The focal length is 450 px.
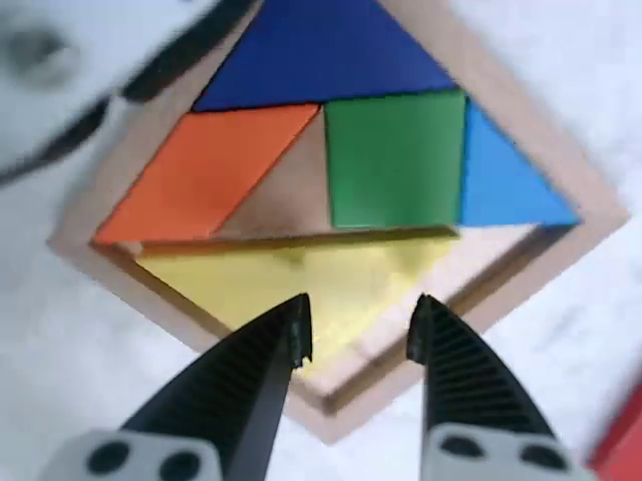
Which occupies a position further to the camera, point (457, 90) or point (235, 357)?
point (457, 90)

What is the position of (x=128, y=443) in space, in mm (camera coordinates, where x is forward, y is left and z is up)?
(74, 33, -33)

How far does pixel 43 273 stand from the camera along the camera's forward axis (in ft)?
0.50

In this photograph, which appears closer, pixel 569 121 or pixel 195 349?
pixel 569 121

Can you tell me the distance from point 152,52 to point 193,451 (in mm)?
105

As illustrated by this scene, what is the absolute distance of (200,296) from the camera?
157mm

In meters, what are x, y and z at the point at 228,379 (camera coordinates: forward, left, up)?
(0.094, 0.022, -0.029)

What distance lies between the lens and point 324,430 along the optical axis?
17.5cm

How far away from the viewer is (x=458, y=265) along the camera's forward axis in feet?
0.50

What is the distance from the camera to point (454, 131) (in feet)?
0.44

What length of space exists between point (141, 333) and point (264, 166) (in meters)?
0.08

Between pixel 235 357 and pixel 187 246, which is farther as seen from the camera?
pixel 187 246

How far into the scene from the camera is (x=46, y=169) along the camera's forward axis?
14.0cm

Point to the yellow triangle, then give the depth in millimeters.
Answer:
(301, 275), 153 millimeters

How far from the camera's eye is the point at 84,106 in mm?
133

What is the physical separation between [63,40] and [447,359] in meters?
0.13

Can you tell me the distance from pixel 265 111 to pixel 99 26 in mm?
49

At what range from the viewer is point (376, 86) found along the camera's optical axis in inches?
5.07
